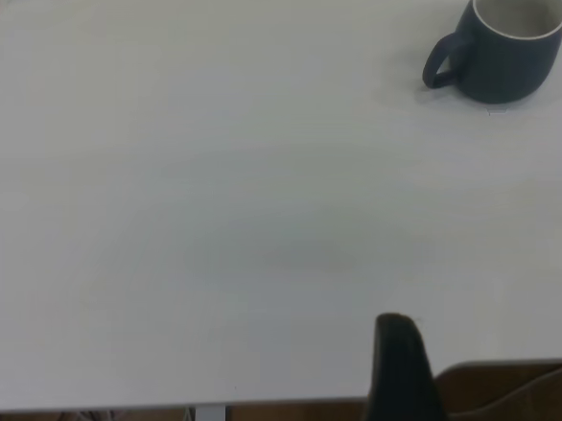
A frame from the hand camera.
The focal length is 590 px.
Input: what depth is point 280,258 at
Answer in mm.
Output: 494 mm
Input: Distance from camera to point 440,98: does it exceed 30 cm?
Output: yes
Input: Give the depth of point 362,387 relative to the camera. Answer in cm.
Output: 9.5 cm
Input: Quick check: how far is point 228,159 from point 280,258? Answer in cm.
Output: 11.1 cm
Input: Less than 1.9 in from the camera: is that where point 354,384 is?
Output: no
